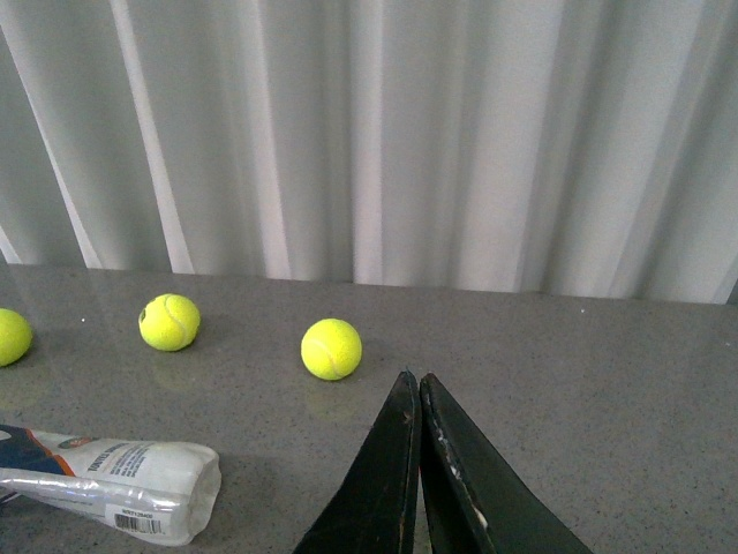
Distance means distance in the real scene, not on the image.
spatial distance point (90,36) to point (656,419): 82 centimeters
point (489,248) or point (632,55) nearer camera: point (632,55)
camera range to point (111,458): 34 centimeters
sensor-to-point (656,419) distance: 48 centimeters
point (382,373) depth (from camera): 53 centimeters
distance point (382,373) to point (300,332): 13 centimeters
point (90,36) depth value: 60 centimeters
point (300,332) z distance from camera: 60 centimeters
